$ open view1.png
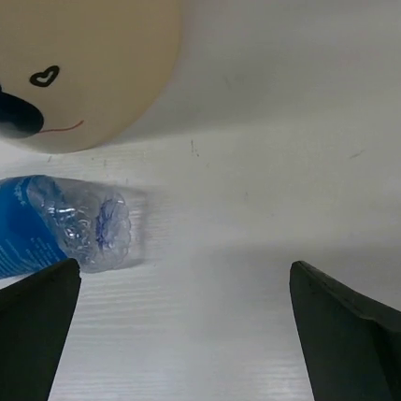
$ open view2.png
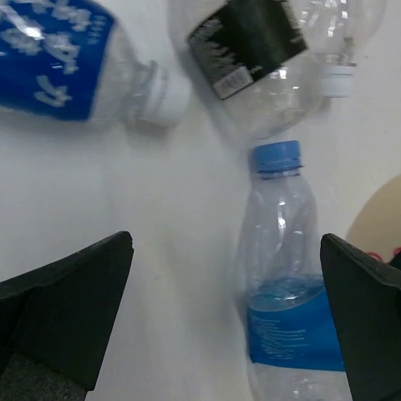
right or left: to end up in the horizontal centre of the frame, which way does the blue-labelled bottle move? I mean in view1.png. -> right
